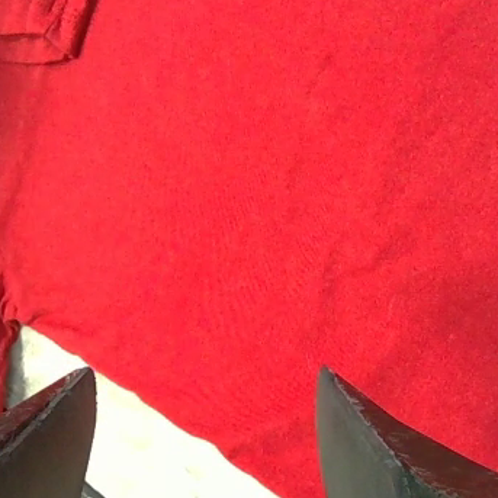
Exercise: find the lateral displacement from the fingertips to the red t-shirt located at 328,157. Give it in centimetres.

right 4.9

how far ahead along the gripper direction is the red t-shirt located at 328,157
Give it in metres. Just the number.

0.125

